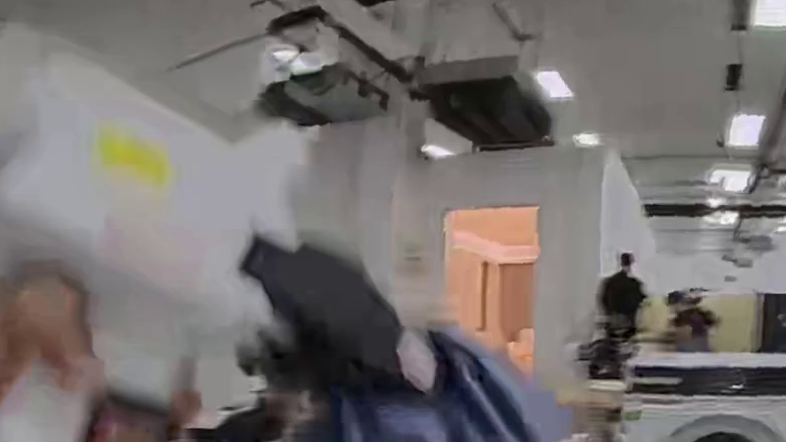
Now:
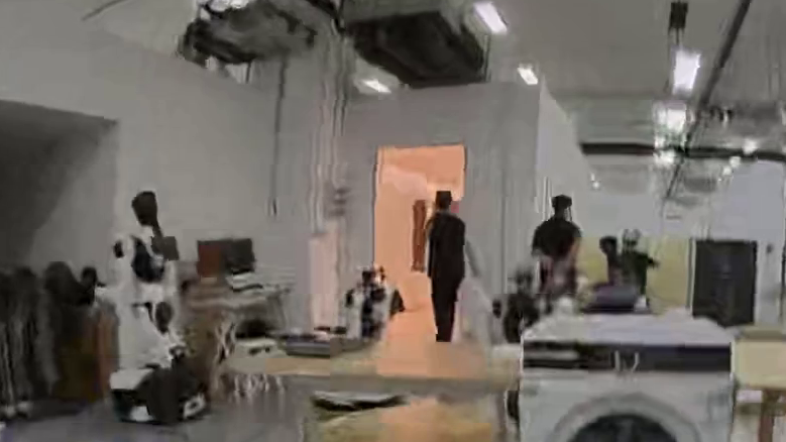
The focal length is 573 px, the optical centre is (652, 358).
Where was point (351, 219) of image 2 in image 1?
[423, 279]
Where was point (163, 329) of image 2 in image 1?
[250, 372]
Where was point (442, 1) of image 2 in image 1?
[512, 66]
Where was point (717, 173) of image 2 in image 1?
[773, 231]
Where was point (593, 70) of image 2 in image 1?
[653, 132]
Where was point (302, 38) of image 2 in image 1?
[375, 102]
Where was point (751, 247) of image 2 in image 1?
out of view
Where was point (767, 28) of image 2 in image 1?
out of view
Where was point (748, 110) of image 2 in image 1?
out of view
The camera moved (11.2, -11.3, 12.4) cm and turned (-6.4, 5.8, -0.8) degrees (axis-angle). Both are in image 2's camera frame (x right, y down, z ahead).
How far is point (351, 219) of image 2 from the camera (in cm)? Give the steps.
Match in image 1: (423, 279)
Lens distortion: too large to triangulate
Depth by eye: about 599.1 cm
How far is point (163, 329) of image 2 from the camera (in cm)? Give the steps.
Match in image 1: (250, 372)
Lens distortion: too large to triangulate
Depth by eye: about 292.8 cm
